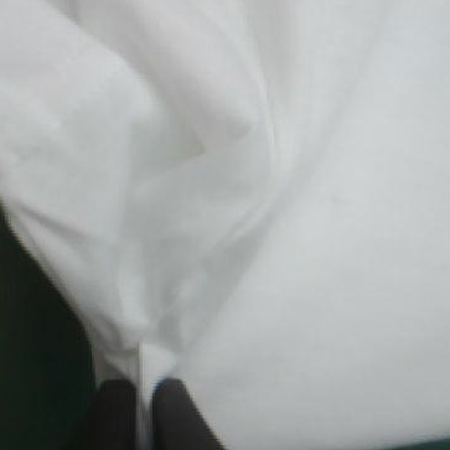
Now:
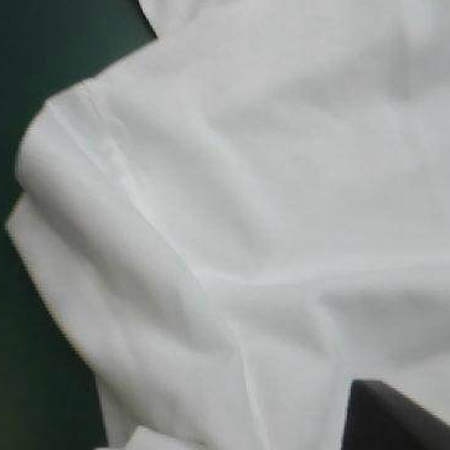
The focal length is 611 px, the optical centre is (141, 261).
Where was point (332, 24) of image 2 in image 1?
out of view
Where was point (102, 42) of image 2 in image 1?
out of view
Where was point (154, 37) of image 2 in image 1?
out of view
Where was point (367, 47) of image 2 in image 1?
out of view
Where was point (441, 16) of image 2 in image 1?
out of view
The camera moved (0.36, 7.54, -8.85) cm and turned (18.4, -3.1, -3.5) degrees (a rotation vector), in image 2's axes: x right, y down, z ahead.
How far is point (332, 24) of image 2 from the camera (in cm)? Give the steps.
Match in image 1: out of view, so can't triangulate
Estimated depth ≈ 26.5 cm
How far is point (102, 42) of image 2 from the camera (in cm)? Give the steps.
Match in image 1: out of view, so can't triangulate
Estimated depth ≈ 27.3 cm
